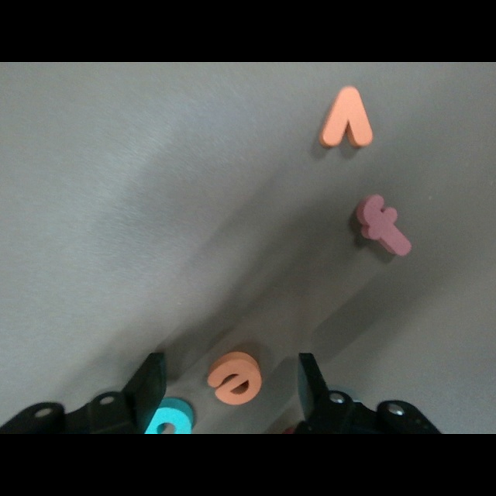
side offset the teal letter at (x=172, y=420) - left by 29 millimetres
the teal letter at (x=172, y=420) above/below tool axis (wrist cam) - down by 22 millimetres
